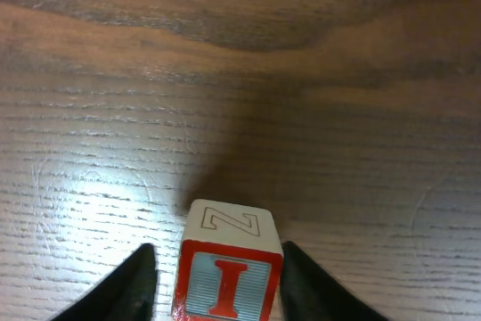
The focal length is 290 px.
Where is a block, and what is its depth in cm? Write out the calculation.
Location: (231, 259)
Opposite edges: (179, 258), (280, 273)
Apparent size = √((280 − 179)² + (273 − 258)²) = 102 px
True size ≈ 2.9 cm
Distance from the camera = focal length × true size ÷ apparent size = 290 × 2.9 ÷ 102 = 8.2 cm
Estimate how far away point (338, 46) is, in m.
0.094
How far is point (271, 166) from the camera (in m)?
0.105
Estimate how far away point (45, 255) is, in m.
0.119
